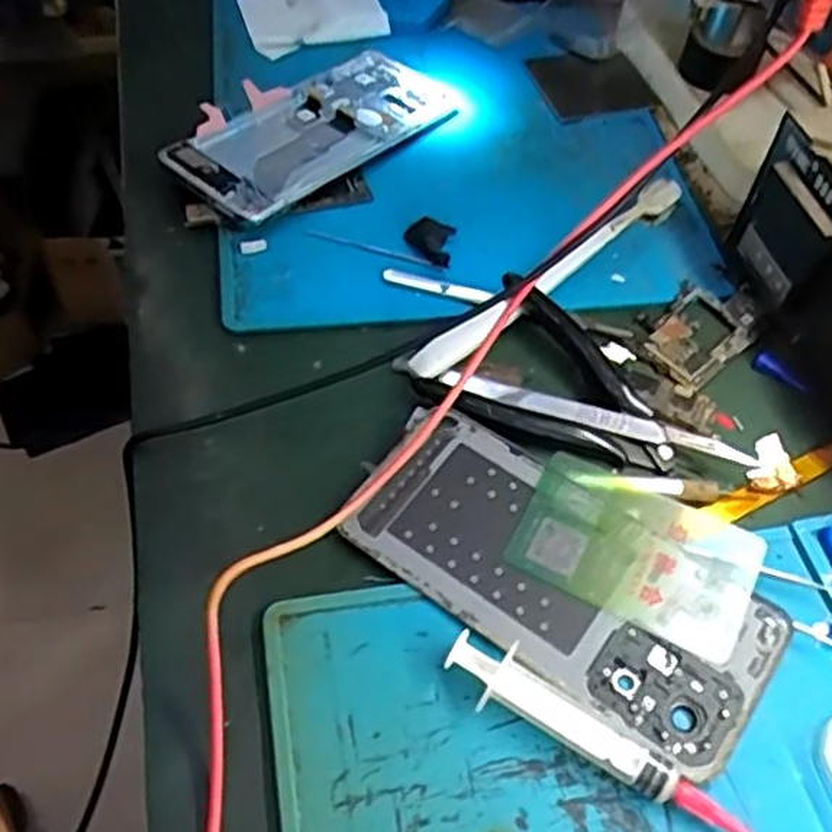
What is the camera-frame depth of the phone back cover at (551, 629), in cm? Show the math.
Edges: (402, 469), (753, 709)
True size across the line of sight ≈ 15.5 cm
Apparent size = √((753 − 402)² + (709 − 469)²) = 425 px
Focal length ≈ 870 px
Distance from the camera = focal length × true size / apparent size = 870 × 15.5 / 425 = 31.7 cm
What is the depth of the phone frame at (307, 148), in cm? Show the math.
Edges: (198, 192), (434, 80)
True size across the line of sight ≈ 13.8 cm
Apparent size = √((434 − 198)² + (192 − 80)²) = 261 px
Distance from the camera = focal length × true size / apparent size = 870 × 13.8 / 261 = 46.0 cm
